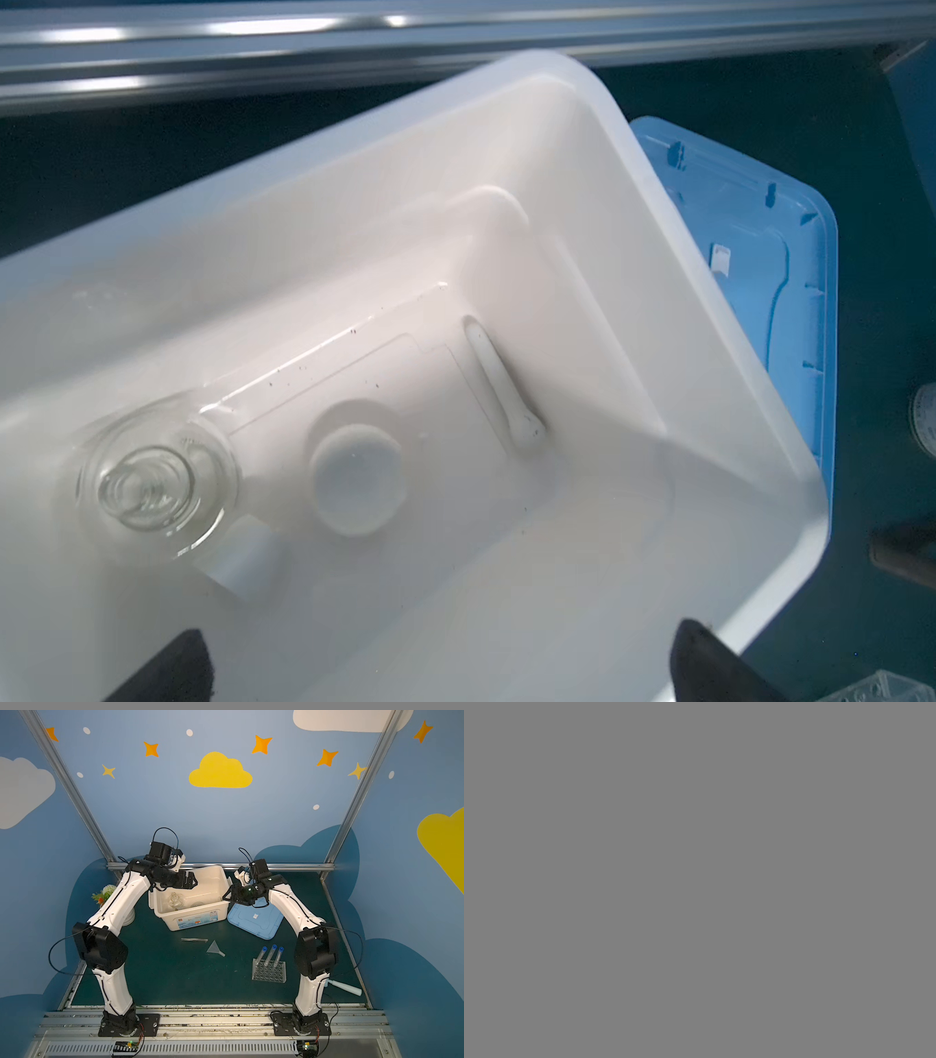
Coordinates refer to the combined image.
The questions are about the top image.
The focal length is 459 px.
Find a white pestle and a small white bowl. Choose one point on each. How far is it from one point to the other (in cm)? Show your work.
White pestle: pixel (498, 385), depth: about 34.1 cm
Small white bowl: pixel (357, 478), depth: about 31.3 cm
Difference in the image plane: about 11.5 cm
Depth difference = 34.1 - 31.3 = 2.8 cm
Total distance = sqrt(difference in the image plane^2 + depth difference^2) = sqrt(11.5^2 + 2.8^2) = 11.8 cm
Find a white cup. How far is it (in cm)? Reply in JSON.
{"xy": [247, 563], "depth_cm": 27.1}
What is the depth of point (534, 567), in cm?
31.7
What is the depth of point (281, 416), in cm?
30.5
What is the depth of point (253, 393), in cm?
30.2
